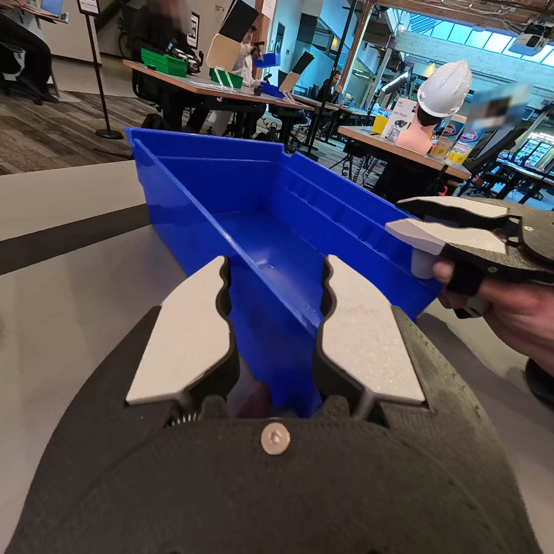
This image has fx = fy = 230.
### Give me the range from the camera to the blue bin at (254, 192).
14.2 inches

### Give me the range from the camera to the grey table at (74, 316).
7.2 inches

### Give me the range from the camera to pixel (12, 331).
6.4 inches

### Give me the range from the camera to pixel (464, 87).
42.5 inches

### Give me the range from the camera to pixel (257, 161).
13.1 inches

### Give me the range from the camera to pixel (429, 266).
9.0 inches

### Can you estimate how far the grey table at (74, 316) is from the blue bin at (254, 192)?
10.7 inches

